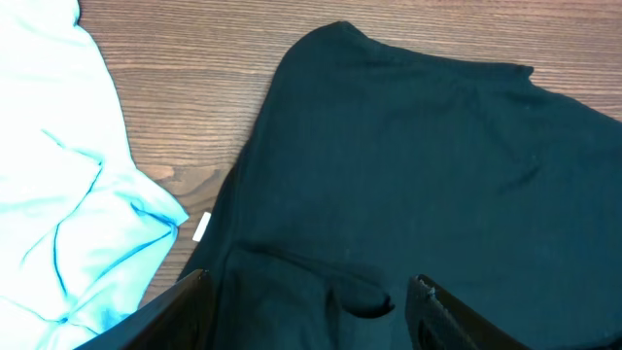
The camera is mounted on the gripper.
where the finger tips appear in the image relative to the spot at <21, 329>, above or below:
above
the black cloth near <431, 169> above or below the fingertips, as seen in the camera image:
above
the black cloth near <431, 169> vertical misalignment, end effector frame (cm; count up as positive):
-5.4
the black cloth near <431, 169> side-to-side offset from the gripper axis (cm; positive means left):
-11.3
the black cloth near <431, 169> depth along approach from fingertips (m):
0.201
